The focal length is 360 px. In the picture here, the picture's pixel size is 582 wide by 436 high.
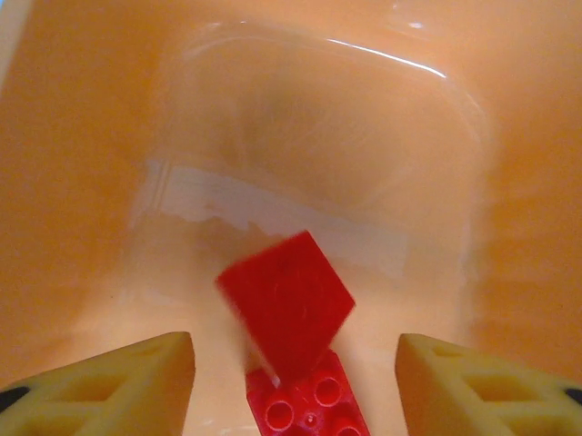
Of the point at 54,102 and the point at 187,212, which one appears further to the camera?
the point at 187,212

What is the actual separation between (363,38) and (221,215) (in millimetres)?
88

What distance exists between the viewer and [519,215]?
0.131 meters

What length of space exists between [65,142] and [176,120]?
0.047 metres

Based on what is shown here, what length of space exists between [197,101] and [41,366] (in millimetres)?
102

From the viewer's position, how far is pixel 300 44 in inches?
5.62

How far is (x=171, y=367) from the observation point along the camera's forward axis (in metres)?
0.079

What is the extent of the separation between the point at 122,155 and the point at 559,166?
0.485ft

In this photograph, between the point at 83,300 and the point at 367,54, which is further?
the point at 367,54

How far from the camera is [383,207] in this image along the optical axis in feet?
0.469

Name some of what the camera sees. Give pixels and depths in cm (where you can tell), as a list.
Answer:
- blurred red lego (286, 304)
- orange container (82, 182): 10.6 cm

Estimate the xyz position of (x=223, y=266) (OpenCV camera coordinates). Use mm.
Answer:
(-24, 17, 132)

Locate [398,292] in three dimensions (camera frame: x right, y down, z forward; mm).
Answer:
(43, 28, 140)

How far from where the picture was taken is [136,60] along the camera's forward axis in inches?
4.76

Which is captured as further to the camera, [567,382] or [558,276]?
[558,276]

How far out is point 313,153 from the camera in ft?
0.466

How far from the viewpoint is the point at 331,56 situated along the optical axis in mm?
144

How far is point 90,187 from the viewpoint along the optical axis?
0.110 meters
